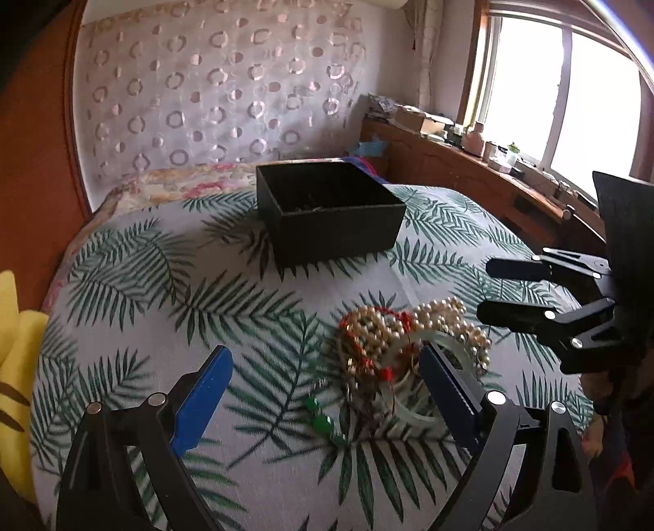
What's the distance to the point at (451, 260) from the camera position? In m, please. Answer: It's roughly 0.273 m from the lens.
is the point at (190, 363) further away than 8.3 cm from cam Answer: Yes.
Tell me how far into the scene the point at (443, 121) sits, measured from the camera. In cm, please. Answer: I'd say 145.3 cm.
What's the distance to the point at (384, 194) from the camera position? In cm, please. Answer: Depth: 26.1 cm.
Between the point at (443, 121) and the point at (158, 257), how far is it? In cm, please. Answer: My estimate is 198.3 cm.
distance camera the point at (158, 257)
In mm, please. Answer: The depth is 220 mm.
